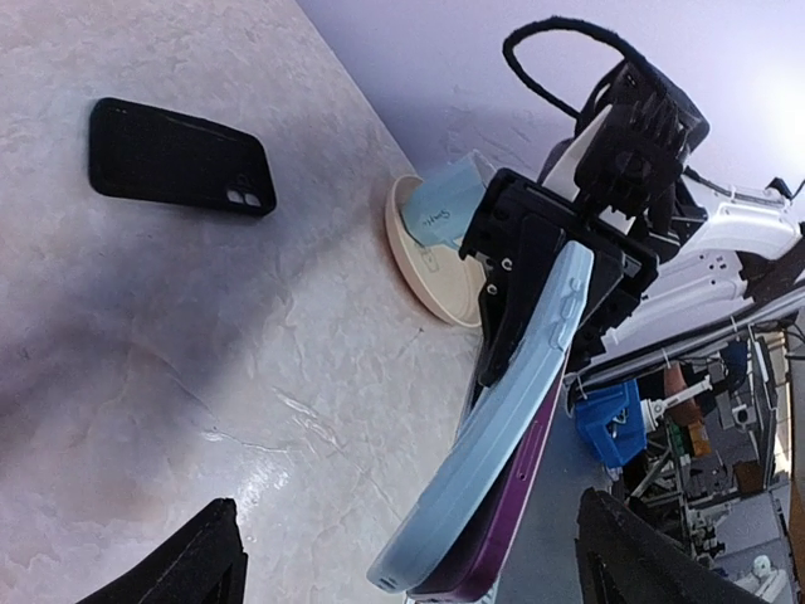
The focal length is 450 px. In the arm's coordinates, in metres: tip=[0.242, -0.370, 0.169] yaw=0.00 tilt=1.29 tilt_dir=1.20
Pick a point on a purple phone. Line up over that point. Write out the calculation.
Purple phone: pixel (471, 566)
Spot straight below the gripper: (409, 522)
Offset right in the image ≈ 0.013 m
Offset up in the image ≈ -0.011 m
Image right, in the arm's axes = (cos(yaw), sin(yaw)) = (cos(0.00), sin(0.00)) = (1.000, 0.000)
Image up, in the arm's axes = (-sin(yaw), cos(yaw)) = (0.000, 1.000)
Move = offset right · image right + offset up · image up = 0.013 · (1.000, 0.000) + (-0.011) · (0.000, 1.000) = (0.013, -0.011) m
Goal = tip + move = (0.242, -0.370) + (0.013, -0.011) = (0.255, -0.381) m
Distance to move = √(0.013² + (-0.011)²) = 0.017 m
Lined up already (within 0.02 m)? 0.017 < 0.02, so yes
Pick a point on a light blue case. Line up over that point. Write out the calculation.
Light blue case: pixel (491, 434)
Spot straight below the gripper: (409, 522)
Offset right in the image ≈ 0.017 m
Offset up in the image ≈ 0.023 m
Image right, in the arm's axes = (cos(yaw), sin(yaw)) = (cos(0.00), sin(0.00)) = (1.000, 0.000)
Image up, in the arm's axes = (-sin(yaw), cos(yaw)) = (0.000, 1.000)
Move = offset right · image right + offset up · image up = 0.017 · (1.000, 0.000) + 0.023 · (0.000, 1.000) = (0.017, 0.023) m
Goal = tip + move = (0.242, -0.370) + (0.017, 0.023) = (0.259, -0.347) m
Distance to move = √(0.017² + 0.023²) = 0.029 m
Lined up already (within 0.02 m)? 0.029 ≥ 0.02, so no
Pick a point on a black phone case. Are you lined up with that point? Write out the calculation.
Black phone case: pixel (152, 154)
Spot straight below the gripper: (409, 522)
Offset right in the image ≈ -0.079 m
Offset up in the image ≈ 0.219 m
Image right, in the arm's axes = (cos(yaw), sin(yaw)) = (cos(0.00), sin(0.00)) = (1.000, 0.000)
Image up, in the arm's axes = (-sin(yaw), cos(yaw)) = (0.000, 1.000)
Move = offset right · image right + offset up · image up = -0.079 · (1.000, 0.000) + 0.219 · (0.000, 1.000) = (-0.079, 0.219) m
Goal = tip + move = (0.242, -0.370) + (-0.079, 0.219) = (0.163, -0.151) m
Distance to move = √((-0.079)² + 0.219²) = 0.233 m
Lined up (within 0.02 m)? 0.233 ≥ 0.02, so no
